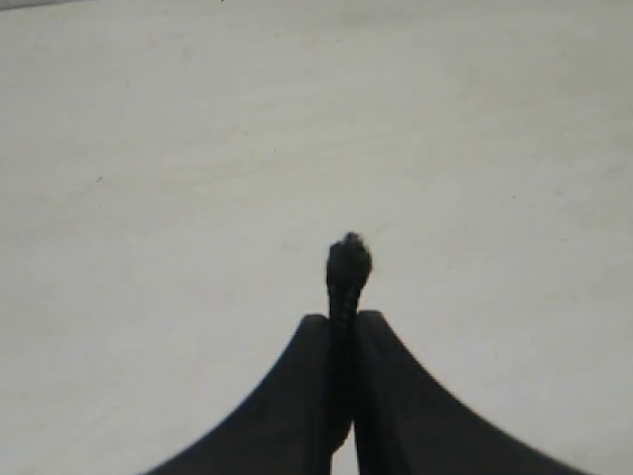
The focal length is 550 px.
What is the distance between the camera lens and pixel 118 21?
415 mm

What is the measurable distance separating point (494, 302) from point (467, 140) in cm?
11.7

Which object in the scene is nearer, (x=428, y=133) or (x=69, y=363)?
(x=69, y=363)

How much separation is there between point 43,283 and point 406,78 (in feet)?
0.909

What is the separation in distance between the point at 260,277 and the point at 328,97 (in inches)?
5.73

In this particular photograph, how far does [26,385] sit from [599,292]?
0.327 meters

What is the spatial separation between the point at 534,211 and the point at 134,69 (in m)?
0.292

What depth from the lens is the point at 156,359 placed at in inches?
11.92

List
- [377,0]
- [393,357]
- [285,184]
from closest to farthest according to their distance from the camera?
[393,357], [285,184], [377,0]

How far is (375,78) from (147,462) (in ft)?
0.945

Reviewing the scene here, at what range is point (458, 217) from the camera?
35.3cm

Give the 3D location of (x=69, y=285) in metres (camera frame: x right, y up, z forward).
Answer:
(-0.141, -0.027, 0.319)

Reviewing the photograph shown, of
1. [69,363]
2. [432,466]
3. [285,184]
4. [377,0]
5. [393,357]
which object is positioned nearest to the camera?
[432,466]

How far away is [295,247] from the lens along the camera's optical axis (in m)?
0.337

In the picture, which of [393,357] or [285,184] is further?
[285,184]

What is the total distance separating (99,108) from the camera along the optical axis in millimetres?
378

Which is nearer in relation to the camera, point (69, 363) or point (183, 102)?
point (69, 363)

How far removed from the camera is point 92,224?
338 mm

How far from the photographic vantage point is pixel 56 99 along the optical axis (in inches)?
14.94

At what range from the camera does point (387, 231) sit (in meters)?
0.346

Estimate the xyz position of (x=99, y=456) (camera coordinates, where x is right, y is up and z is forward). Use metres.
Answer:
(-0.108, -0.109, 0.281)

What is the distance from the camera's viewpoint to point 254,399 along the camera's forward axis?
8.2cm

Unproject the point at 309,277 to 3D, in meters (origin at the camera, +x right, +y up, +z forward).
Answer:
(-0.004, -0.024, 0.329)
